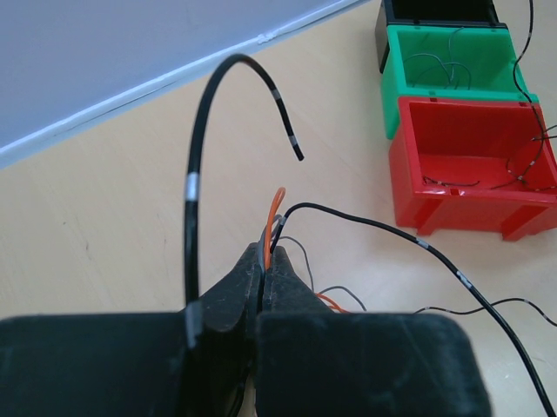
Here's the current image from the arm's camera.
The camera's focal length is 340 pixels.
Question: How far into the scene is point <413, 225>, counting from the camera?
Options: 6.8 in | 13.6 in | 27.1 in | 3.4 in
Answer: 13.6 in

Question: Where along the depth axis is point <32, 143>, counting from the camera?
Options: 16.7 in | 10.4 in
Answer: 16.7 in

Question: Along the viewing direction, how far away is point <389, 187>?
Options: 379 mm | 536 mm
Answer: 379 mm

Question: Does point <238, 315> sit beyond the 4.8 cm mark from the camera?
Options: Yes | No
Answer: Yes

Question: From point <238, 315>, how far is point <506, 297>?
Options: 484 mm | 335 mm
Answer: 335 mm

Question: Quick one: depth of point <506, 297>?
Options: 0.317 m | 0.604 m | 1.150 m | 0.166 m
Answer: 0.317 m

